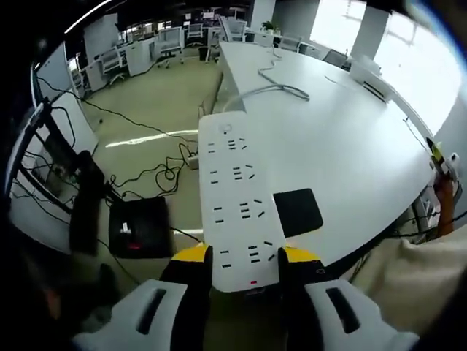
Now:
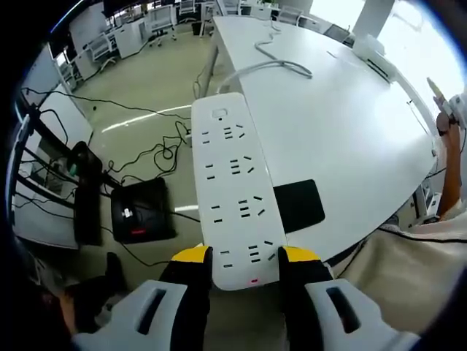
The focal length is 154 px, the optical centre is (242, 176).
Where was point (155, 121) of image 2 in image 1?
[159, 141]
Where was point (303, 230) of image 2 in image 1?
[302, 235]
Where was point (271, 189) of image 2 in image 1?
[271, 195]
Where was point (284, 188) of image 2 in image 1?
[283, 195]
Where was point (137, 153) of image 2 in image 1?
[139, 170]
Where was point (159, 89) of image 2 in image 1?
[165, 110]
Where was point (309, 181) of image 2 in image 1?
[307, 190]
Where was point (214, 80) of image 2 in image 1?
[218, 104]
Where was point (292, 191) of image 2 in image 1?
[291, 198]
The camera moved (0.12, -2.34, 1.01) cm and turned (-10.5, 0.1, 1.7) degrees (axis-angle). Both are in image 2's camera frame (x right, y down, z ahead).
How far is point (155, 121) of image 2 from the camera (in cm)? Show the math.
Same point in image 1: (159, 141)
Lens distortion: too large to triangulate
Depth ≈ 107.6 cm
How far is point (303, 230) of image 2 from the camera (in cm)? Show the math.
Same point in image 1: (302, 235)
Lens distortion: too large to triangulate
Depth ≈ 14.6 cm
